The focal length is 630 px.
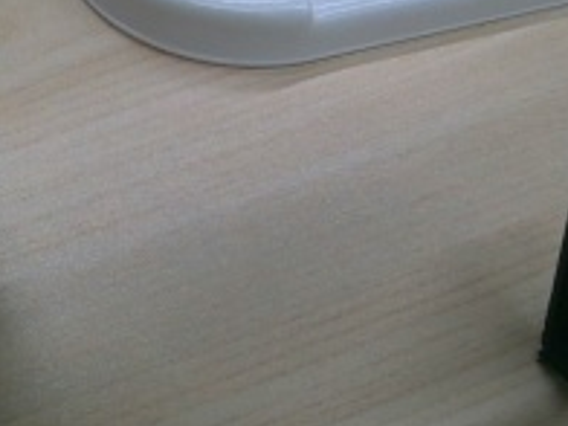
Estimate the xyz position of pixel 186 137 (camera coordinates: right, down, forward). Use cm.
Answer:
(-1.8, -1.4, 11.3)

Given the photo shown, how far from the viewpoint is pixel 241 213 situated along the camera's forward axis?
108 millimetres

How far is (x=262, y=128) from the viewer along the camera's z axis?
115 mm

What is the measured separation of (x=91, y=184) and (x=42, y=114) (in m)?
0.018

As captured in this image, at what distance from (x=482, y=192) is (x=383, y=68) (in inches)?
1.18

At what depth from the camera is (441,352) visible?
0.102m

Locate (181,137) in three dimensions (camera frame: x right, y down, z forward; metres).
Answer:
(-0.019, -0.014, 0.113)

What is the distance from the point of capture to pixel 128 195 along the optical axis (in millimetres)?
107

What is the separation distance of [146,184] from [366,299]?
0.137ft

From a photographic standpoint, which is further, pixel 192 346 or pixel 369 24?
pixel 369 24

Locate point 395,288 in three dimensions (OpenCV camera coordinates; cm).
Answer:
(1.7, 1.2, 10.6)

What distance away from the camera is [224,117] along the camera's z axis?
11.5cm

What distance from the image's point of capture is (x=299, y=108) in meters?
0.118

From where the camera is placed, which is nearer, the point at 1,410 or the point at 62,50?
the point at 1,410

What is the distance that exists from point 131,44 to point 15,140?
3.0 cm

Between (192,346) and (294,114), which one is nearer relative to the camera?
(192,346)

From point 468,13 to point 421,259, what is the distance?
2.04 inches

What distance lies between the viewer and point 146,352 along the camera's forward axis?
0.096m

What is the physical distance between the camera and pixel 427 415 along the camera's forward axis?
0.098 meters

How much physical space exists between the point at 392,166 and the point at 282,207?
0.070 feet

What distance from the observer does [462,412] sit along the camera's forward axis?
3.88 inches
